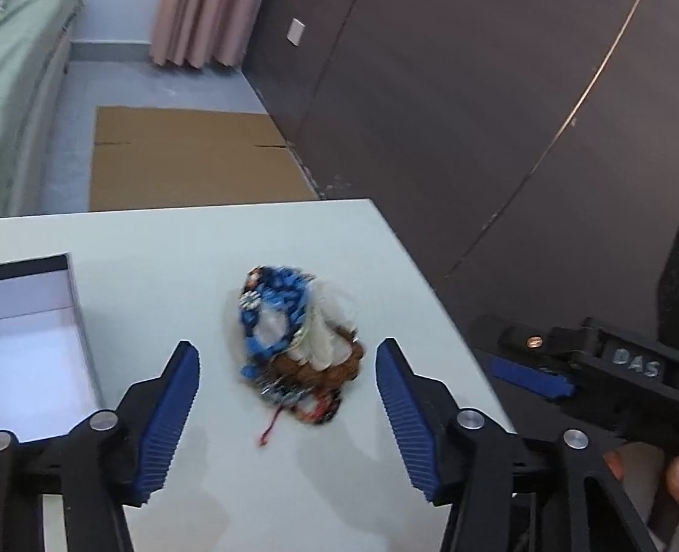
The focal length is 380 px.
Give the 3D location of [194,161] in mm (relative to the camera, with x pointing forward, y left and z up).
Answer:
(1067, 442, 353)

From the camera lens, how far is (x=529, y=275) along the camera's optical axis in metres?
0.651

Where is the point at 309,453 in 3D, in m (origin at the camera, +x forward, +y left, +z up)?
(0.245, 0.017, -0.124)

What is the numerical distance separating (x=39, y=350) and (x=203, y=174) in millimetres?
945

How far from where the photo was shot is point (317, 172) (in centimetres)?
118.7

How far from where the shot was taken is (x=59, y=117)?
3.058 feet

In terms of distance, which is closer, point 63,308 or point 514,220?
point 63,308

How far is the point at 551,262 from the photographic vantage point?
0.611 m

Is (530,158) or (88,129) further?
(88,129)

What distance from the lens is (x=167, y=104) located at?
121.0 cm

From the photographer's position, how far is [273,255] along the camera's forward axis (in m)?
0.344

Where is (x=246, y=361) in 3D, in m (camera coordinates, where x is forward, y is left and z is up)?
(0.270, 0.067, -0.064)

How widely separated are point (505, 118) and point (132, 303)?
70.4cm

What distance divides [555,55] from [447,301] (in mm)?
564

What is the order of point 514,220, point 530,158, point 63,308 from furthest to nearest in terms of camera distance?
point 514,220 → point 530,158 → point 63,308

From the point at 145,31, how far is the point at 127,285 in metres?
1.616

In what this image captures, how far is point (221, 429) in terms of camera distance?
0.752ft

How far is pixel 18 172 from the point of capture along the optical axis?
1.488 ft

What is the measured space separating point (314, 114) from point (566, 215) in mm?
867

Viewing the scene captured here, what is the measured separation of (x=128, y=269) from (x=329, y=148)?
3.126 ft

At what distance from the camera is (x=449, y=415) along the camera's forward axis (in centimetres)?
8.6

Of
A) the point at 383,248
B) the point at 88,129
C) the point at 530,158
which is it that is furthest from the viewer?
the point at 88,129

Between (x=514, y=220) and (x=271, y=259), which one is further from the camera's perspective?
(x=514, y=220)
